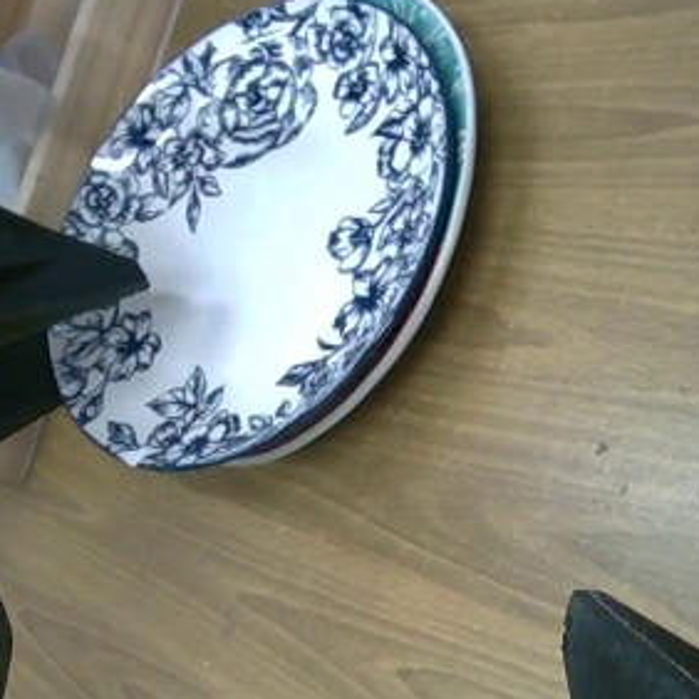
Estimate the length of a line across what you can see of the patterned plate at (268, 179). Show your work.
Physical span ≈ 21.6 cm
Opposite edges: (69, 410), (425, 55)
Span in pixels = sqrt((425 - 69)^2 + (410 - 55)^2) = 503 px
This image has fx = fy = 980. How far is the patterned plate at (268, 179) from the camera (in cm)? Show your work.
Distance = focal length * physical span / span in pixels = 980 * 21.6 / 503 = 42.1 cm
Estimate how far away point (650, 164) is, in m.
0.326
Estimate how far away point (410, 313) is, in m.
0.349
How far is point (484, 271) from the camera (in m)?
0.368
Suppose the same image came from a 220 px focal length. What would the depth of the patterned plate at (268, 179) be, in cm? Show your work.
Distance = focal length * physical span / span in pixels = 220 * 21.6 / 503 = 9.4 cm
